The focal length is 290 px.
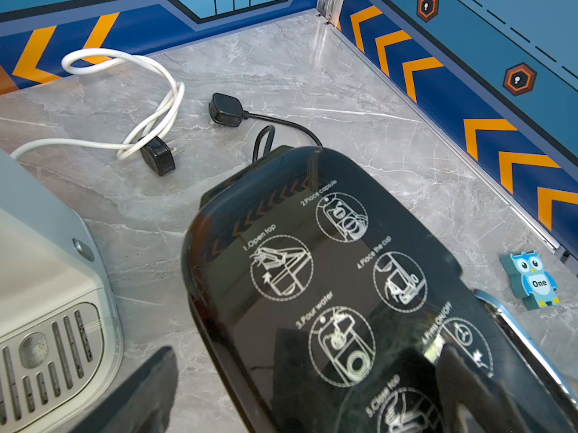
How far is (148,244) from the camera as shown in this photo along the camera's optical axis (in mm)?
350

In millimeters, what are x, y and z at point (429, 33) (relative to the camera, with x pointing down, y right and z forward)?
(-318, 260, 496)

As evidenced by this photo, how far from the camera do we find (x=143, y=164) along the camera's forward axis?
1.291ft

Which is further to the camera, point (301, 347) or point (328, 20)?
point (328, 20)

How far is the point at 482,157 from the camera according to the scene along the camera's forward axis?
524mm

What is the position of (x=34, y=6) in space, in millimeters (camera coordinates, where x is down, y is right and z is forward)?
(-256, -327, 380)

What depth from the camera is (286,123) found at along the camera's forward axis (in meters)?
0.451

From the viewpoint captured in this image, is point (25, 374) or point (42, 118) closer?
point (25, 374)

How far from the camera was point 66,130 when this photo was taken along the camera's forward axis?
400mm

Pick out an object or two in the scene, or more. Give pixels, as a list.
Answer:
- white cable (177, 100)

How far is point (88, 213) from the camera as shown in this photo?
1.169 feet

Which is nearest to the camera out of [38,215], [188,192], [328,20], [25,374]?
[38,215]

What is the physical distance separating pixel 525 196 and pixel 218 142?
21.32 inches

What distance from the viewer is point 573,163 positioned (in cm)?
41.1

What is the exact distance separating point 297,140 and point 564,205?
1.494 feet

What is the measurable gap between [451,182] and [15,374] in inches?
21.94

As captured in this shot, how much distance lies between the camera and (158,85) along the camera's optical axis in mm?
457

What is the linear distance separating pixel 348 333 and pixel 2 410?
1.066ft
